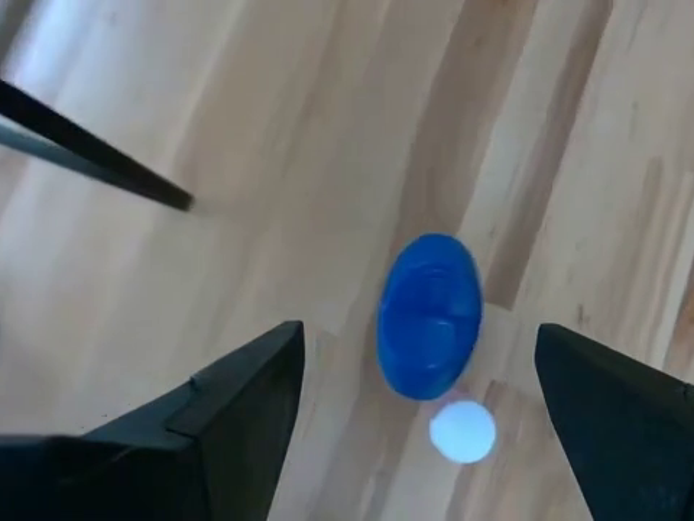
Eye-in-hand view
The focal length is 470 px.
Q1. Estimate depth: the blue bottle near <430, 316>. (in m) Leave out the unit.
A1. 0.18

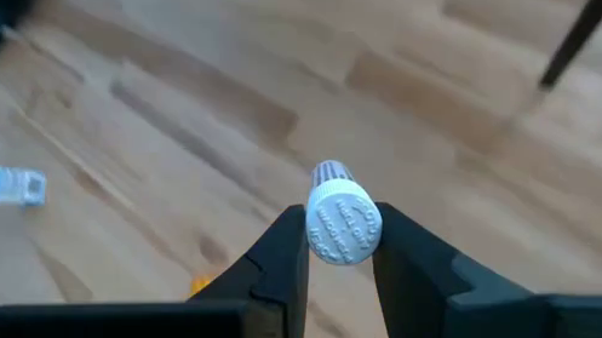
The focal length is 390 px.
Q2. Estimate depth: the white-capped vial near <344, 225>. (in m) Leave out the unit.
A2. 0.10

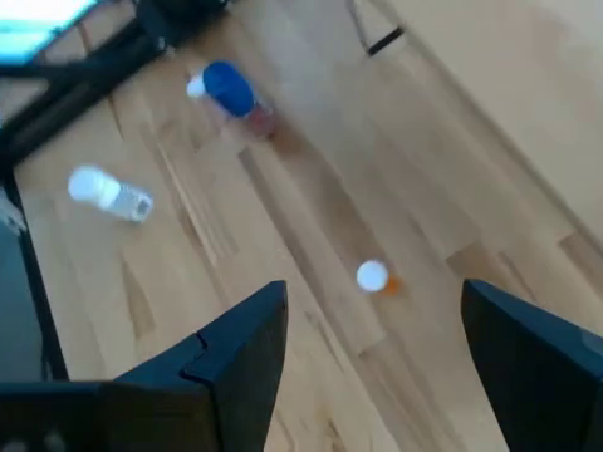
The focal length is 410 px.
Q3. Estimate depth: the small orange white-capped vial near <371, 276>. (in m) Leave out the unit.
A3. 0.35

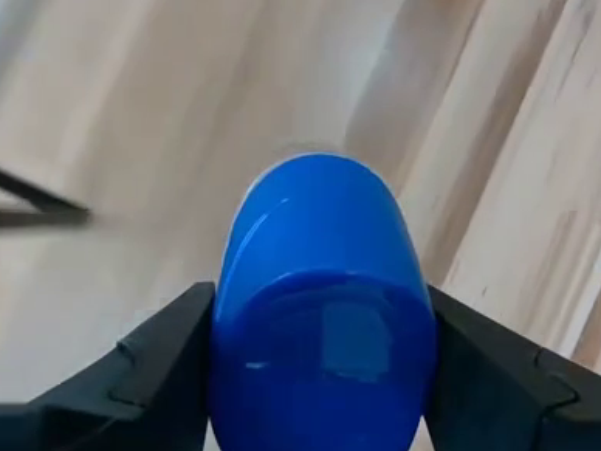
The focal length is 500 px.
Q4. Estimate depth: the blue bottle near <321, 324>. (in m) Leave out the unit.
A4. 0.08

